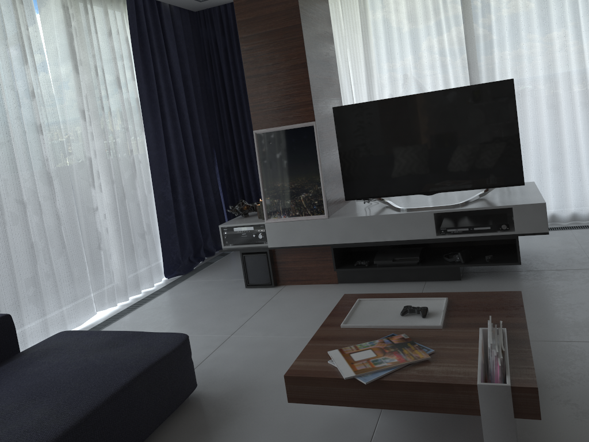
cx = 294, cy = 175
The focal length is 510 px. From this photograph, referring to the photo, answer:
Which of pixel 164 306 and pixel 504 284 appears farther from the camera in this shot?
pixel 164 306

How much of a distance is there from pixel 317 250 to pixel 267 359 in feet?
3.97

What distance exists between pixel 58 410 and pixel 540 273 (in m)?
2.91

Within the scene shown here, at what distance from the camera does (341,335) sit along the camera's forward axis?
6.63ft

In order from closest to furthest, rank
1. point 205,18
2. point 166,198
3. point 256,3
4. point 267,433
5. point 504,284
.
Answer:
point 267,433 < point 504,284 < point 256,3 < point 166,198 < point 205,18

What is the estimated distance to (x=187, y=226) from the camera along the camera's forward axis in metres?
4.98

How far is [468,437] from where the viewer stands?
1818 millimetres

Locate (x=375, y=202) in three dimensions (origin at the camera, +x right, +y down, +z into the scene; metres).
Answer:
(0.65, 0.21, 4.05)

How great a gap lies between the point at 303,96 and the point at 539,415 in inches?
102

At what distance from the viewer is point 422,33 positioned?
15.7 feet

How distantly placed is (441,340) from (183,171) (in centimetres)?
354

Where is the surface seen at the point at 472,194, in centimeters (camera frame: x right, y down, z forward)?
(132, 14, 378)

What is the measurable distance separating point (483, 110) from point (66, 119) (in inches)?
115

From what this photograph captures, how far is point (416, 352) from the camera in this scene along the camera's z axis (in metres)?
1.76

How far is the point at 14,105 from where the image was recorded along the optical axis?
3302 millimetres

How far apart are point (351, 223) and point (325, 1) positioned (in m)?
1.87

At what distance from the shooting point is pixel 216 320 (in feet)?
11.1

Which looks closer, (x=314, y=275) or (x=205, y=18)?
(x=314, y=275)

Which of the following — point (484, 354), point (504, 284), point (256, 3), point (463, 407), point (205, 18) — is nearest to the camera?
point (463, 407)

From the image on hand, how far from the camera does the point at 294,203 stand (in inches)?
147

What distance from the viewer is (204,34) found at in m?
5.40

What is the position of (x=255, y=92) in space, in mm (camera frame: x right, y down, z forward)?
(-293, -614, 3773)
